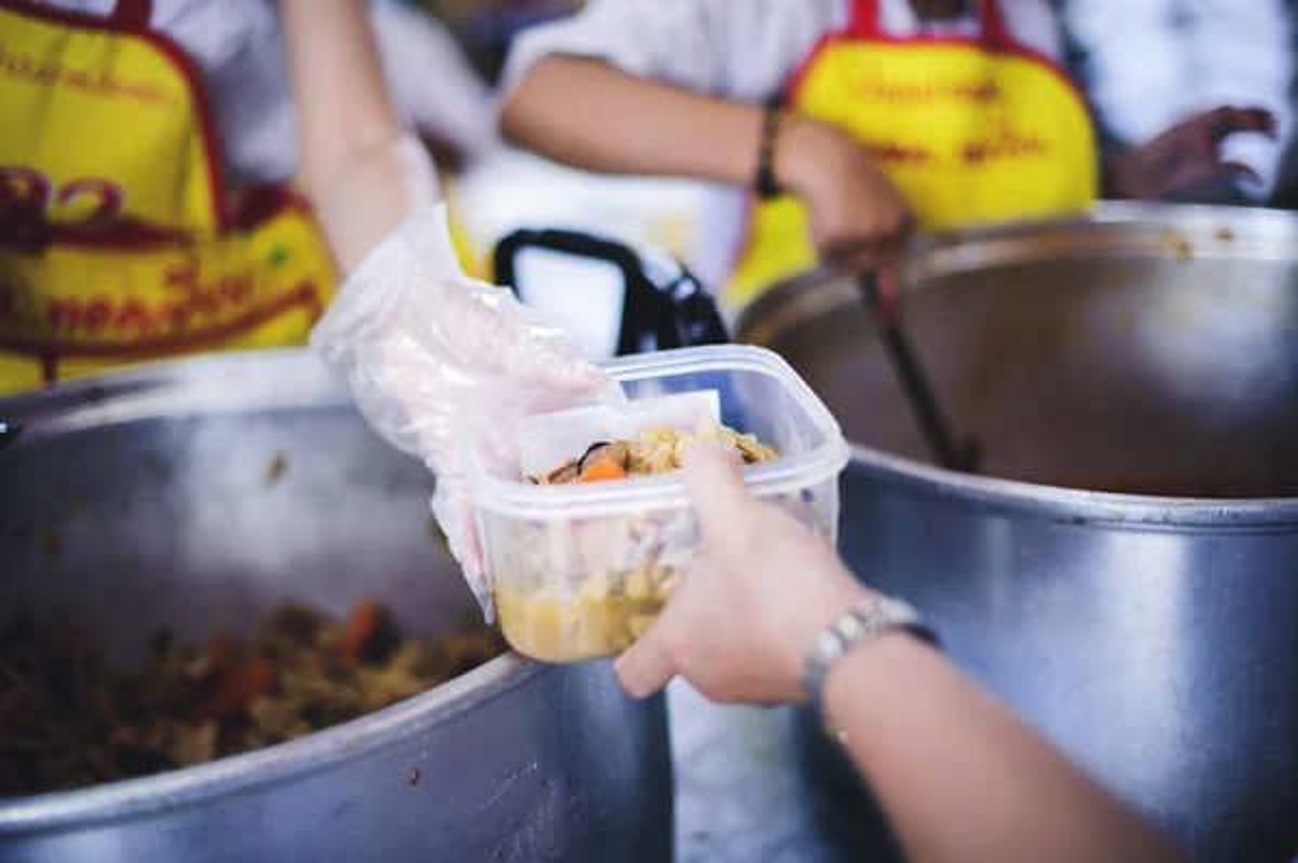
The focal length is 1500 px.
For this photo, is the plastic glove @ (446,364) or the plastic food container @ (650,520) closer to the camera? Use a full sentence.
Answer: Comparing how far the plastic glove @ (446,364) and the plastic food container @ (650,520) are from the camera, the nearer is the plastic food container.
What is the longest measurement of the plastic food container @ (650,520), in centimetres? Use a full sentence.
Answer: In real life, the plastic food container @ (650,520) is about 14.6cm long.
